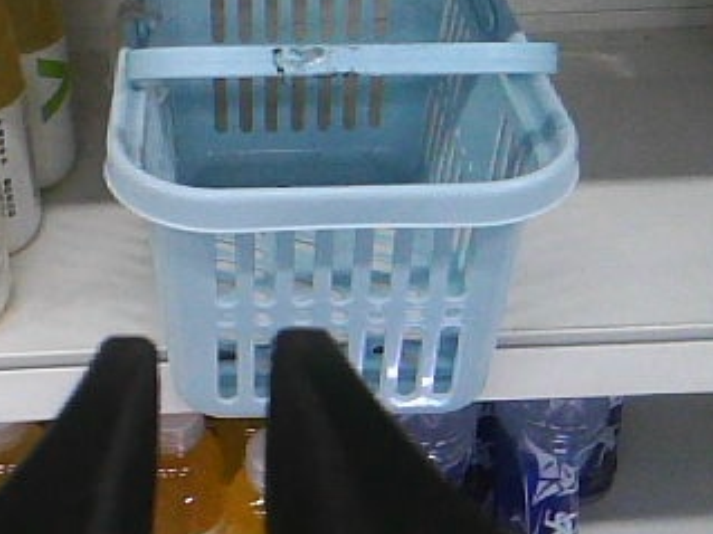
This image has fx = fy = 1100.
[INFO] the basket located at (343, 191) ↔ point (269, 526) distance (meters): 0.318
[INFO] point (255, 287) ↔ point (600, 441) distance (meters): 0.457
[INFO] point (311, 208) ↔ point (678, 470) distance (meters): 0.600
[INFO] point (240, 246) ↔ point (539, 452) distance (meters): 0.363
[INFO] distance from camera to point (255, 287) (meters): 0.482
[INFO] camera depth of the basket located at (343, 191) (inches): 17.1
